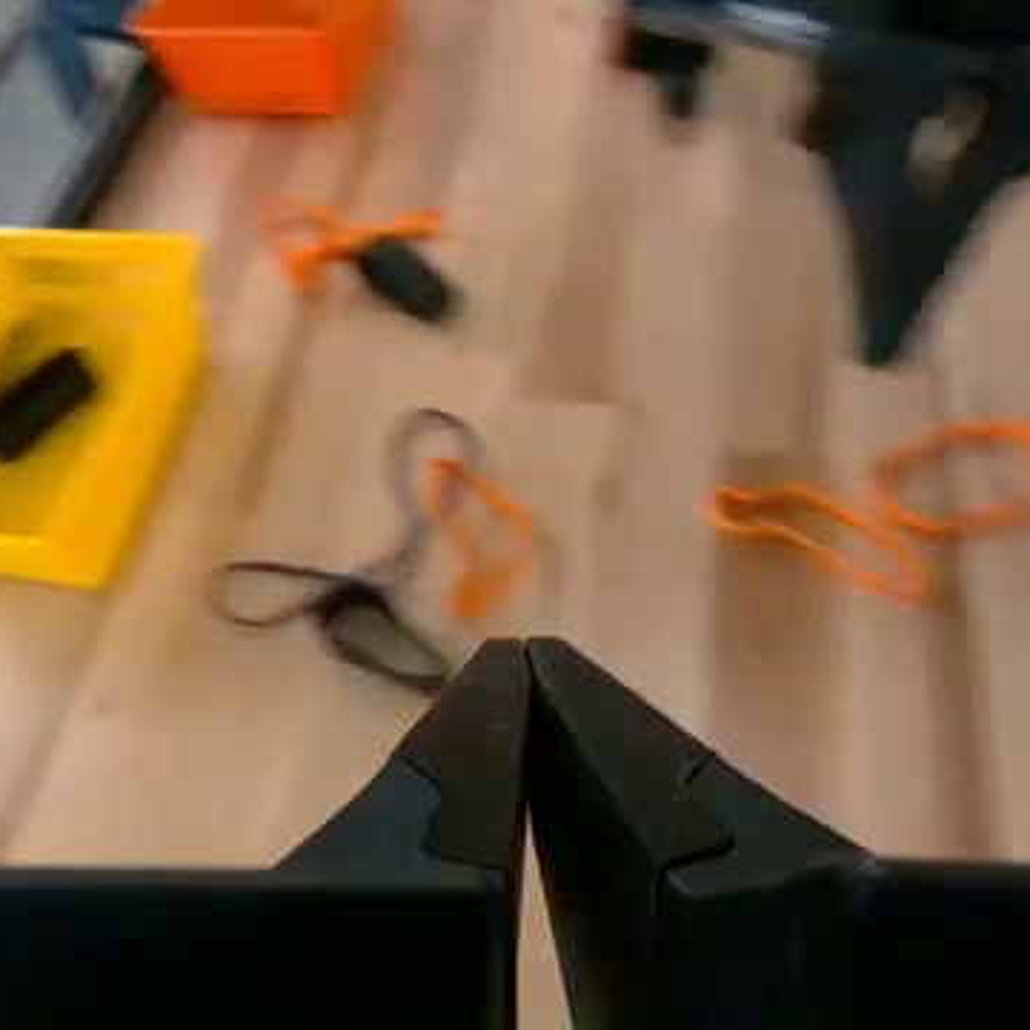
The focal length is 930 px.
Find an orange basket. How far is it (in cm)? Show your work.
Pixel: (258, 55)
Opposite edges: (155, 58), (370, 58)
Apparent size = 370 - 155 = 215 px
True size ≈ 11.6 cm
Depth = focal length × true size / apparent size = 930 × 11.6 / 215 = 50.2 cm
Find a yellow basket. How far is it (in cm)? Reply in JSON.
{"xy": [30, 290], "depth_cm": 41.8}
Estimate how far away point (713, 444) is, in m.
0.362
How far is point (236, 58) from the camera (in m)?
0.487
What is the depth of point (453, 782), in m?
0.069
